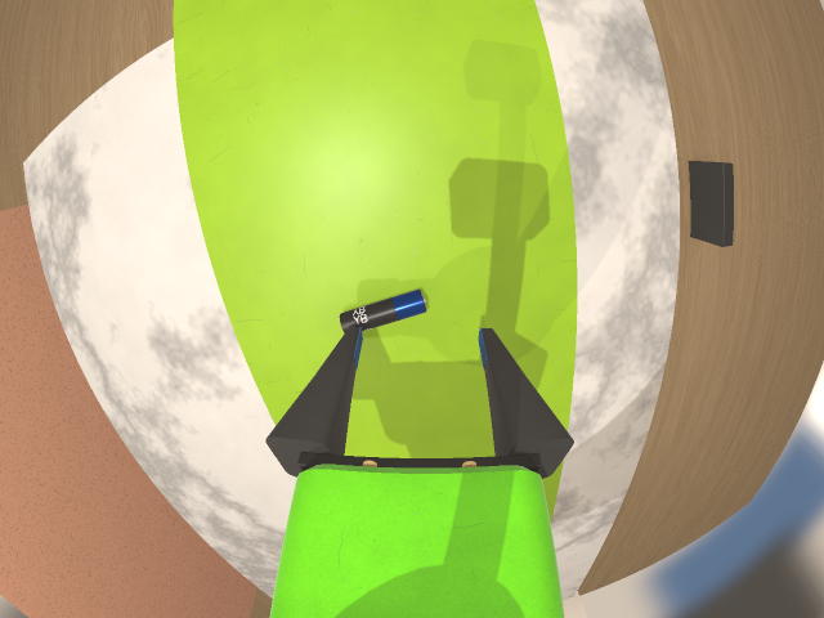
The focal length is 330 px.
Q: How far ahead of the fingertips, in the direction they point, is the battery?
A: About 1.4 cm.
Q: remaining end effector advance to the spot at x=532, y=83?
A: About 6.9 cm.
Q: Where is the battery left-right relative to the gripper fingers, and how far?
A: Left: 2.1 cm.
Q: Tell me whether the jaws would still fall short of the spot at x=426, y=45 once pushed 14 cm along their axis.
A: No.
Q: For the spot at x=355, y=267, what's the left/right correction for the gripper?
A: Left: 3.8 cm.
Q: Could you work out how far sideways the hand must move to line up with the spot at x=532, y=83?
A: Right: 6.4 cm.
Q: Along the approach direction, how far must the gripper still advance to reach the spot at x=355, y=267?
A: About 3.2 cm.
